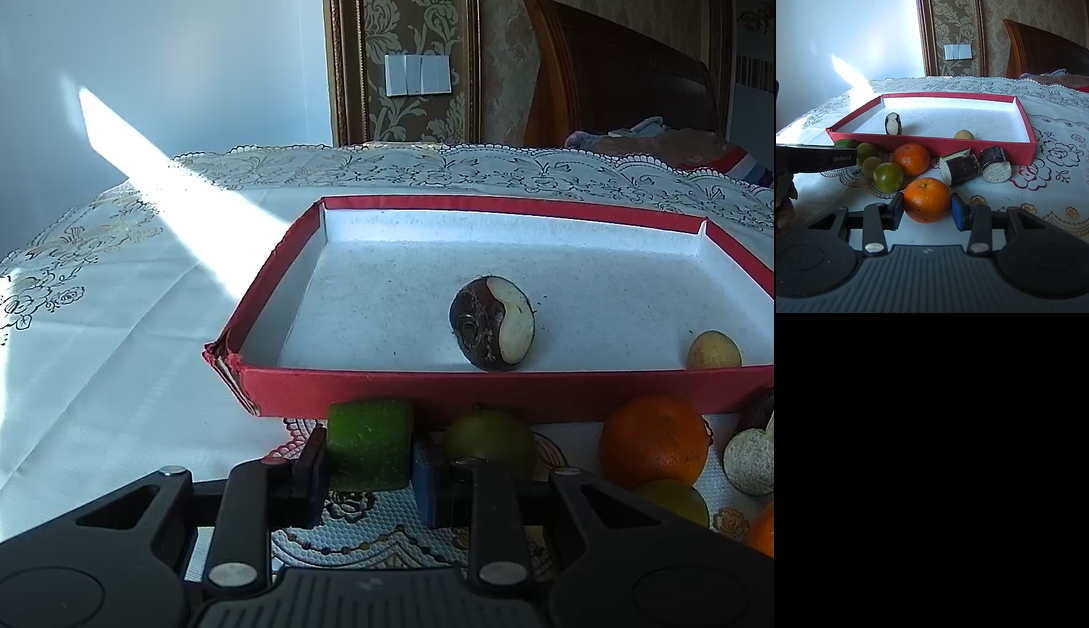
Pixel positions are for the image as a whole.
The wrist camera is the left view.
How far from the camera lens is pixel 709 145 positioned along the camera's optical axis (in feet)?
4.466

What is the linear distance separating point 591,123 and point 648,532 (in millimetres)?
1365

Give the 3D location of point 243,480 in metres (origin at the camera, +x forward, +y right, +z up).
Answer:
(0.086, -0.029, -0.034)

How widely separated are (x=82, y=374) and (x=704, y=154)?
1.735 m

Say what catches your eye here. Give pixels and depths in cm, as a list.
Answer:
- red tray (498, 394): 16.2 cm

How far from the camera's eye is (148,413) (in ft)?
0.610

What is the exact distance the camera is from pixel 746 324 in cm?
23.7

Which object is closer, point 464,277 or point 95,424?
point 95,424

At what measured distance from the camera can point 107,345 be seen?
0.231 metres

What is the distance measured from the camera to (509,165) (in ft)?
1.765

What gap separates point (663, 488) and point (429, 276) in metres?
0.198

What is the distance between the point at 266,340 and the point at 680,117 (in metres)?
2.182

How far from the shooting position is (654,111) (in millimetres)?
1442

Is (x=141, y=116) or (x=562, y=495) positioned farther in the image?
(x=141, y=116)

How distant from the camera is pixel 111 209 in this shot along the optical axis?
45.1 cm

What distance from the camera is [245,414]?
18.8 centimetres

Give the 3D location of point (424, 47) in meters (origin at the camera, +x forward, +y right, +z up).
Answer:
(0.867, 0.084, 0.571)

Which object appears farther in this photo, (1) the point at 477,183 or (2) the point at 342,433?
(1) the point at 477,183
